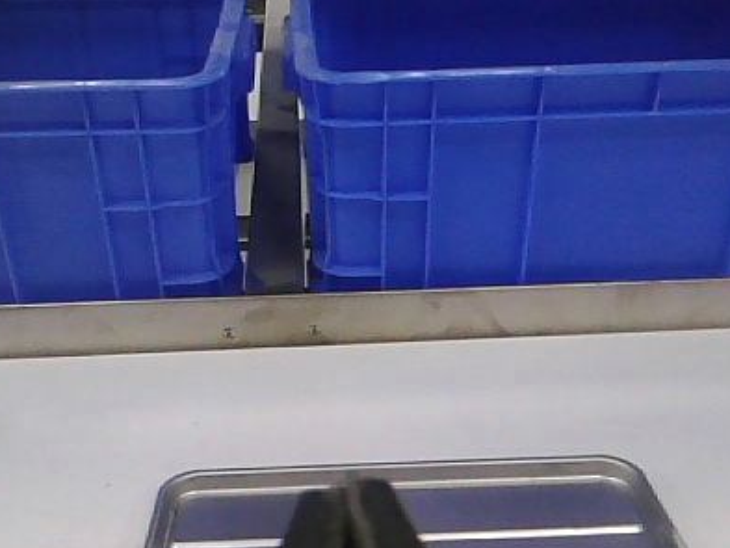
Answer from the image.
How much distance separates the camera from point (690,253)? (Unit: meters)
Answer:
0.613 m
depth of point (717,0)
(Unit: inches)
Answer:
32.5 in
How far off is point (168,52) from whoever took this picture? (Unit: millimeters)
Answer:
821 mm
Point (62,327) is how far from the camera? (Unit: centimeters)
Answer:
59.4 cm
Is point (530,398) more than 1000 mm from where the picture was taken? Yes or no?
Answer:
No
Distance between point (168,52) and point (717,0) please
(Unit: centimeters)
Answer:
48.5 cm
